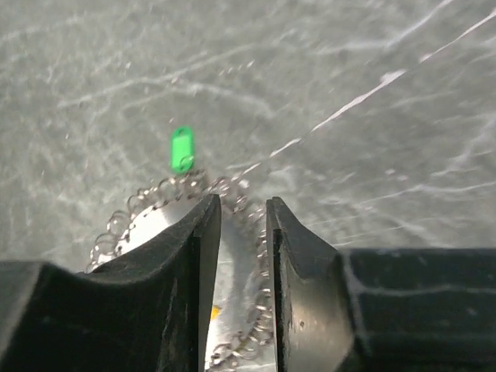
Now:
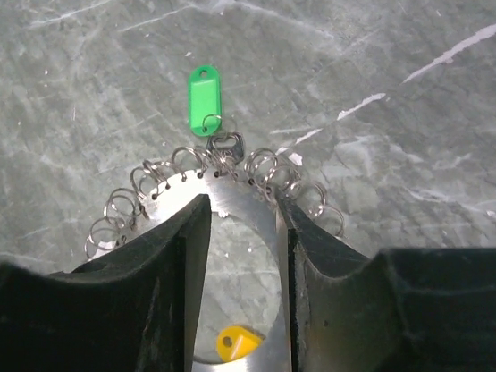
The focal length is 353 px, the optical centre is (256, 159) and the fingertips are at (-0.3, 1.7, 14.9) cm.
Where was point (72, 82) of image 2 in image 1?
[86, 142]
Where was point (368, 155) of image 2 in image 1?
[291, 177]
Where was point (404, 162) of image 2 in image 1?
[313, 180]
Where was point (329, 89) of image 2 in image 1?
[265, 138]
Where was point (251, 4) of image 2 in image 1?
[214, 88]
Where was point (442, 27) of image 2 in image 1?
[333, 97]
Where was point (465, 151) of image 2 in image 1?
[350, 171]
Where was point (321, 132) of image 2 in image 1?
[260, 165]
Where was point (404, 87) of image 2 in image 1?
[311, 134]
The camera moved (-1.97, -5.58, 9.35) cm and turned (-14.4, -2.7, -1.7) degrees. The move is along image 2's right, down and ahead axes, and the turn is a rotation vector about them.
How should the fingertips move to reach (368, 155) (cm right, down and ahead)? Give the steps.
Same point in image 1: (291, 177)
Lens distortion: small
Without the rotation = (291, 177) rotated by (14.4, 2.7, 1.7) degrees = (310, 88)
Shift in y = 88 − 155 = -67 px
Pixels from centre = 88 − 159 = -71 px
Depth = (focal length × move down − pixels from centre × move ahead) ÷ shift = (353 × (-5.58) − (-71) × 9.35) ÷ (-67) = (-1969.74 − (-663.85)) ÷ (-67) = -1305.89 ÷ (-67) = 19.5 cm
Right of the camera = (x − centre x) × depth ÷ focal length = (368 − 256) × 19.5 ÷ 353 = 6.2 cm
Down from the camera = (y − centre y) × depth ÷ focal length = (155 − 159) × 19.5 ÷ 353 = -0.2 cm
Offset = (right, down, depth) − fingertips = (6.2, -0.2, 19.5) − (-0.3, 1.7, 14.9) = (6.5, -1.9, 4.6) cm
Is that point where the fingertips would close? no
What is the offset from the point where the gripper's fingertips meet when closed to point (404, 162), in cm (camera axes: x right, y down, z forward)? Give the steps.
Same point in image 1: (313, 180)
Lens distortion: small
Without the rotation = (313, 180) rotated by (14.4, 2.7, 1.7) degrees = (332, 92)
Shift in x = 332 − 404 = -72 px
Pixels from centre = 332 − 256 = 76 px
Depth = (focal length × move right − pixels from centre × move ahead) ÷ shift = (353 × (-1.97) − 76 × 9.35) ÷ (-72) = (-695.41 − 710.6) ÷ (-72) = -1406.01 ÷ (-72) = 19.5 cm
Right of the camera = (x − centre x) × depth ÷ focal length = (404 − 256) × 19.5 ÷ 353 = 8.2 cm
Down from the camera = (y − centre y) × depth ÷ focal length = (162 − 159) × 19.5 ÷ 353 = 0.2 cm
Offset = (right, down, depth) − fingertips = (8.2, 0.2, 19.5) − (-0.3, 1.7, 14.9) = (8.5, -1.5, 4.6) cm
Is that point where the fingertips would close? no
